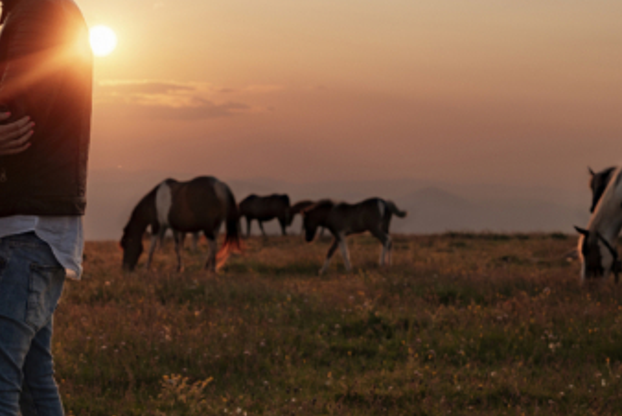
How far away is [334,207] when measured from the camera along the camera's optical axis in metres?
21.8

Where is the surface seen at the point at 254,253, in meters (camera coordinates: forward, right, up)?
(25.67, -1.72, -1.38)

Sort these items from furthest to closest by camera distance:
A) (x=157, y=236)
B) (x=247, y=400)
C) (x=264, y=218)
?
(x=264, y=218), (x=157, y=236), (x=247, y=400)

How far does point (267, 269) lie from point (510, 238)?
1315 cm

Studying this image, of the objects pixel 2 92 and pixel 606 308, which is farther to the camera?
pixel 606 308

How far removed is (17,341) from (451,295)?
9.92 metres

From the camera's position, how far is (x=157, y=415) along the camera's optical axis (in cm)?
659

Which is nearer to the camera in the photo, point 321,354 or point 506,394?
point 506,394

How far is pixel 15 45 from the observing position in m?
3.59

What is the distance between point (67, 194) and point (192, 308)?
26.6ft

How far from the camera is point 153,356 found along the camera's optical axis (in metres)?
8.62

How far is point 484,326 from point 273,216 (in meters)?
31.5

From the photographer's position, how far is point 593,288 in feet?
46.1

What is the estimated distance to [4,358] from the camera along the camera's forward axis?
3.66m

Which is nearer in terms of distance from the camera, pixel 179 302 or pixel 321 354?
pixel 321 354

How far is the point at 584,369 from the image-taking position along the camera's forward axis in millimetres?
8484

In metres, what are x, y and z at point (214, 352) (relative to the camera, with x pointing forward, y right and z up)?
(8.79, -1.01, -1.52)

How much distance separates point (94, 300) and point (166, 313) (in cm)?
225

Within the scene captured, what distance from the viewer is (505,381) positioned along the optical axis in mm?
7786

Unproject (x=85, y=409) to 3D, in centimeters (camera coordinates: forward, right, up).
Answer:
(696, -190, -170)

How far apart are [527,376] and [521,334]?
5.77 feet

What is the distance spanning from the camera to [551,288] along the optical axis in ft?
44.7

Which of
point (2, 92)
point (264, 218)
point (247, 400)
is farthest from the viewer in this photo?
point (264, 218)
